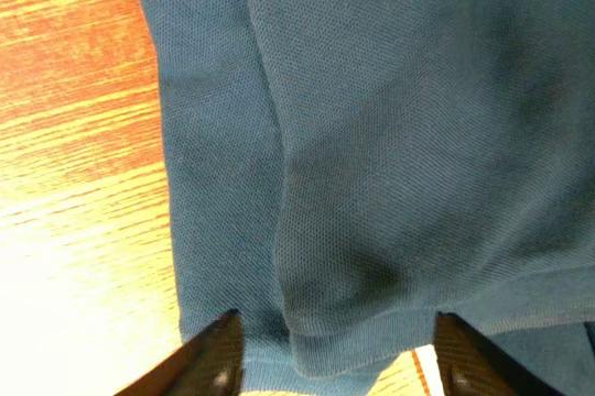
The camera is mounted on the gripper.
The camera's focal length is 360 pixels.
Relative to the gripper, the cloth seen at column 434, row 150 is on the right.
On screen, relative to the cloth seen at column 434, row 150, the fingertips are lower.
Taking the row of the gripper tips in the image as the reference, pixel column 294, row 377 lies below it.
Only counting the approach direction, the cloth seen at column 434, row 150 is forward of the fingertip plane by 1.8 inches.
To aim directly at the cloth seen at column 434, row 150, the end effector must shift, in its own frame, up.
